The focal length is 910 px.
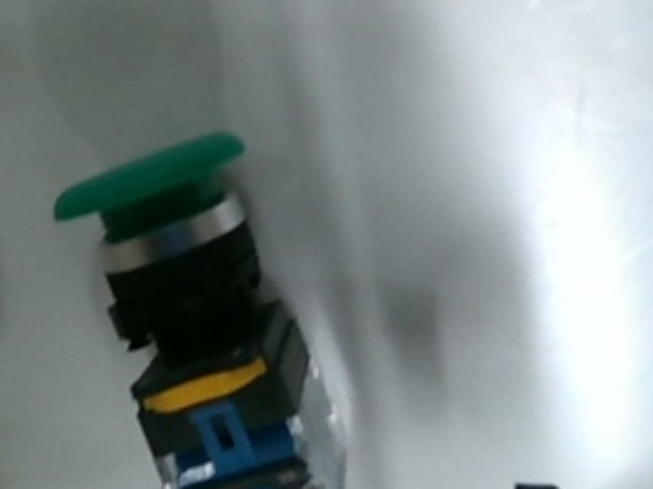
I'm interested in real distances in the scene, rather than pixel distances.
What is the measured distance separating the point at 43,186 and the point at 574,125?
11.7cm

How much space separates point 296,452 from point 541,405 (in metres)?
0.064

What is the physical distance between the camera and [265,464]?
0.173 m

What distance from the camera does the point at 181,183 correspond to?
0.575 ft

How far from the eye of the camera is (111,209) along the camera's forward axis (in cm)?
17.4

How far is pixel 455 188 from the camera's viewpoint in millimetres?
196

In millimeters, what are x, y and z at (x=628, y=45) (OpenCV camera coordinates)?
(63, -42, 188)

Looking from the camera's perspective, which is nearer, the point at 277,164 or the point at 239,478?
the point at 239,478

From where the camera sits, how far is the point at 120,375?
0.210 meters

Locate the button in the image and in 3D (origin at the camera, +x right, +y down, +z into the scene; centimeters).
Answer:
(200, 347), at (-2.4, 1.9, 17.5)

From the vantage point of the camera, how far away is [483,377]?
20.5 cm

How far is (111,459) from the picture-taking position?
0.703ft

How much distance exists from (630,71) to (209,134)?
90 millimetres

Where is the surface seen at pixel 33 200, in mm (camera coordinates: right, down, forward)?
(-65, -10, 201)

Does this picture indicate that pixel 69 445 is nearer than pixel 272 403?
No

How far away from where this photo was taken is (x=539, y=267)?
199 mm

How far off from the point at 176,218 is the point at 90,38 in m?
0.048
